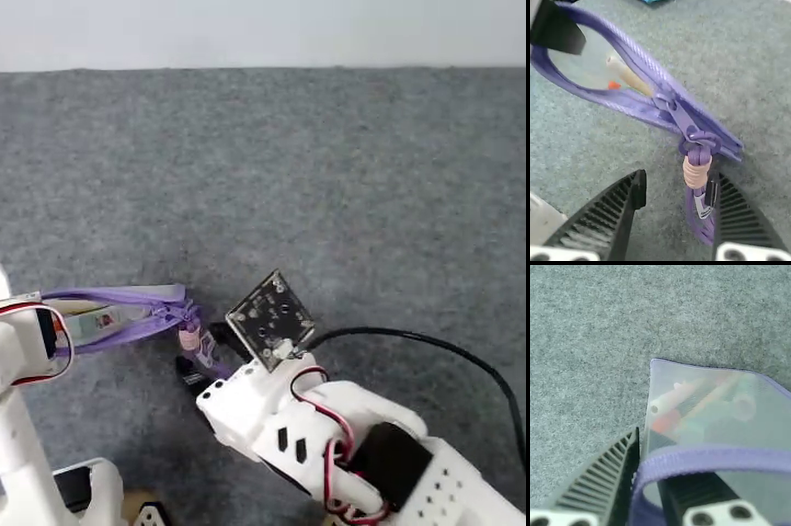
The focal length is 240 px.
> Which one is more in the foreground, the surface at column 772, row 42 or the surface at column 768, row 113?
surface at column 768, row 113
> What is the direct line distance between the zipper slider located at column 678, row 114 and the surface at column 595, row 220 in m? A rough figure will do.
0.07
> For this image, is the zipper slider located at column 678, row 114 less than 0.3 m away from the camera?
yes
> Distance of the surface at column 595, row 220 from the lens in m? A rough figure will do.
0.09
